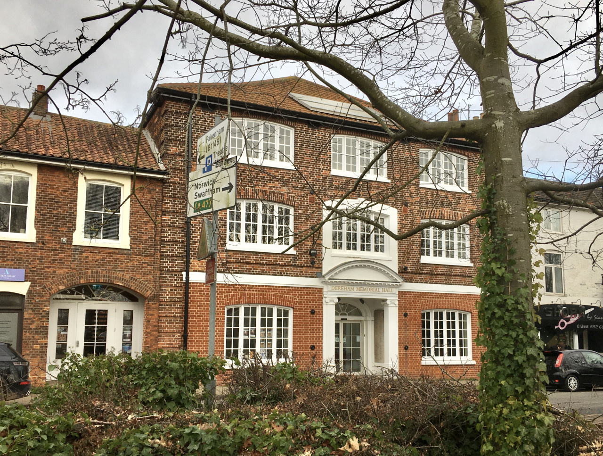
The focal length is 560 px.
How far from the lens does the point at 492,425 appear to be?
5.49 m

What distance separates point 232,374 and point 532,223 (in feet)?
13.5

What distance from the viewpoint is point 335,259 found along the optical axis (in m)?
19.5

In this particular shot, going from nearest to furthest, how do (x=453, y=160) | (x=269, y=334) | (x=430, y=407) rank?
(x=430, y=407) → (x=269, y=334) → (x=453, y=160)

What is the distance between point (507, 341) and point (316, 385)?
92.4 inches

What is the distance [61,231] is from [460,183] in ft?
49.2

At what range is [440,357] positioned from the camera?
70.8ft

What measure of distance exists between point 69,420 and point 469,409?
4.01 metres

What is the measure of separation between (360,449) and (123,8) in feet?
15.5

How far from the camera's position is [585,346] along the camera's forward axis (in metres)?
26.8

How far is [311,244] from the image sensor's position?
19.0 metres

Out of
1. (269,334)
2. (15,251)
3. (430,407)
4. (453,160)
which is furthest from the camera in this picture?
(453,160)

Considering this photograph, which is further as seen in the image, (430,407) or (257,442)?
(430,407)

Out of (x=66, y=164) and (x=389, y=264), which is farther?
(x=389, y=264)

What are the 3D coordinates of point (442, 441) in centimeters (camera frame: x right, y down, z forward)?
(140, 212, 558)

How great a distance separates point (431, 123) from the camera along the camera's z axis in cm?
666

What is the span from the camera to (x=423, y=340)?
2100 centimetres

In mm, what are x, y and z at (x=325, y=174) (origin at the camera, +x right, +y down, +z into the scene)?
(842, -1902, 19875)

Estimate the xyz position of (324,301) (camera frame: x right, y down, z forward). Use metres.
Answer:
(0.78, 2.52, 19.22)

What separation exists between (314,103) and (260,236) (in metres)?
5.36

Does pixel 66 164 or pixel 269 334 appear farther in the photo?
pixel 269 334

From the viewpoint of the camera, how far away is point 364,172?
673 cm

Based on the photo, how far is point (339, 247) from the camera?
65.5 ft
